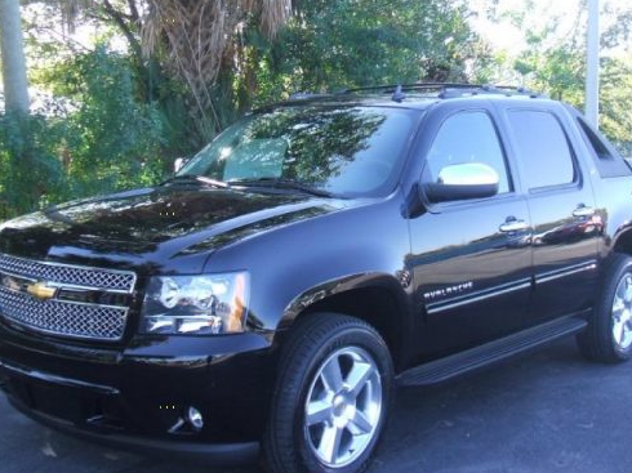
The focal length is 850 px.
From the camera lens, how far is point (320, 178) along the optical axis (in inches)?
183

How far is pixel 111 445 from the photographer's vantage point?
147 inches

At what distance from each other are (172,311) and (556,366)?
3.72 metres

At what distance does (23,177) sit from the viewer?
23.5 ft

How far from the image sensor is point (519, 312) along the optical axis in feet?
17.0

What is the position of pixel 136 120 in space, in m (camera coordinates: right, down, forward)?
(-1.56, -1.00, 7.37)

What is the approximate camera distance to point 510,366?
630 cm

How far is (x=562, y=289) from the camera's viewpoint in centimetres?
558

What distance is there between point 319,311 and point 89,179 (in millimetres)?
4022

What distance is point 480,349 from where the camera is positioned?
4959 millimetres

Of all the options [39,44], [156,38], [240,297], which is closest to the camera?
[240,297]

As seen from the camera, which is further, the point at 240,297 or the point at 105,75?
the point at 105,75

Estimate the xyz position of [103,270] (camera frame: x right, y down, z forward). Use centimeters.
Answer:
(-92, 15, 366)

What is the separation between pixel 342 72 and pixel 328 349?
6.84m

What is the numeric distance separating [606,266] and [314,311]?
2974mm

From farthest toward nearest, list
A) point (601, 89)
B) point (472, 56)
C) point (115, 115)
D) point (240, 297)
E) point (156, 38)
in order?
point (601, 89), point (472, 56), point (156, 38), point (115, 115), point (240, 297)

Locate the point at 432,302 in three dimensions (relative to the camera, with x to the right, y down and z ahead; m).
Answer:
(0.62, 0.35, 4.47)

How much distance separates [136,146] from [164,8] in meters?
2.26

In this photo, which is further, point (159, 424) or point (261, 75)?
point (261, 75)

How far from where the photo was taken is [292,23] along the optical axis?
32.7 ft

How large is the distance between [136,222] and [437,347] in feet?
5.82

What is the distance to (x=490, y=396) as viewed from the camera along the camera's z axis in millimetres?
5537

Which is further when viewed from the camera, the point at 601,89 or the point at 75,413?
the point at 601,89
